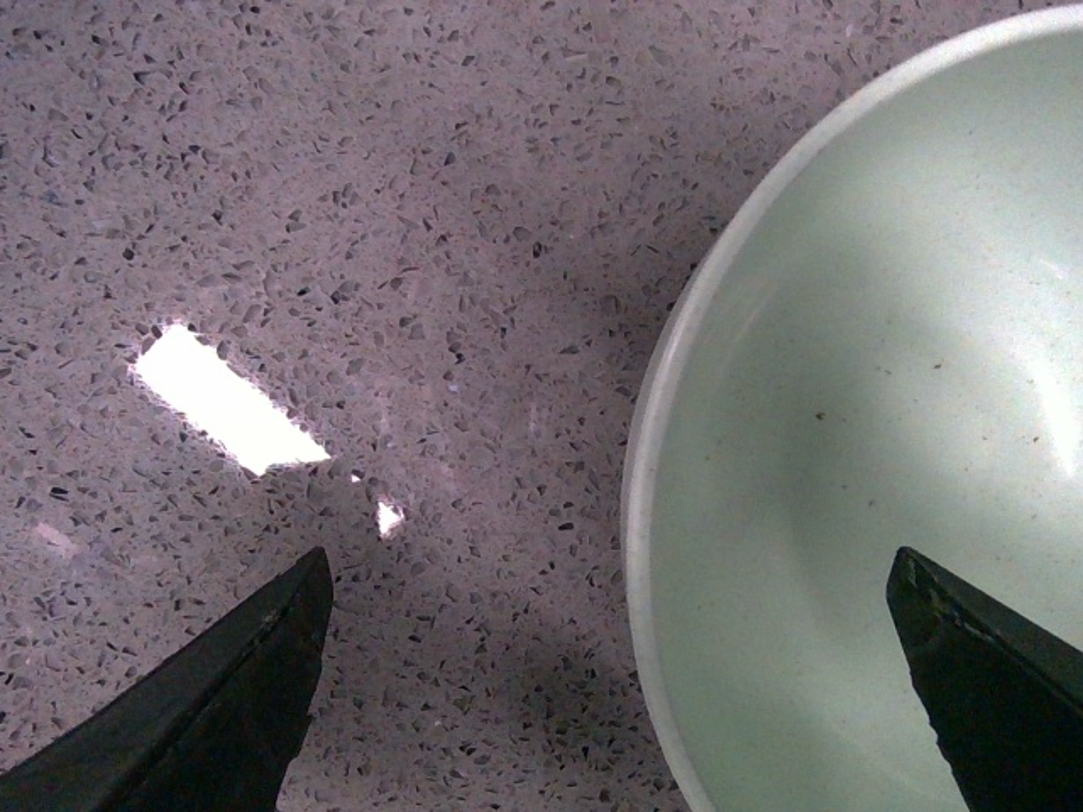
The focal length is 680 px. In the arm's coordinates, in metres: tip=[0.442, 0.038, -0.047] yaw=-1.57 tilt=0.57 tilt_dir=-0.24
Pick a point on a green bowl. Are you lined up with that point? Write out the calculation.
Green bowl: at (863, 389)
Spot straight below the gripper: (595, 565)
Offset right in the image ~ 0.058 m
Offset up in the image ~ 0.029 m
Image right, in the arm's axes = (cos(yaw), sin(yaw)) = (cos(-1.57), sin(-1.57)) = (0.001, -1.000)
Image up, in the arm's axes = (-sin(yaw), cos(yaw)) = (1.000, 0.001)
Move = offset right * image right + offset up * image up = 0.058 * (0.001, -1.000) + 0.029 * (1.000, 0.001) = (0.029, -0.058) m
New position = tip + move = (0.442, 0.038) + (0.029, -0.058) = (0.471, -0.020) m
Distance to move = sqrt(0.029**2 + (-0.058)**2) = 0.065 m
Lined up (within 0.02 m)? 0.065 >= 0.02, so no
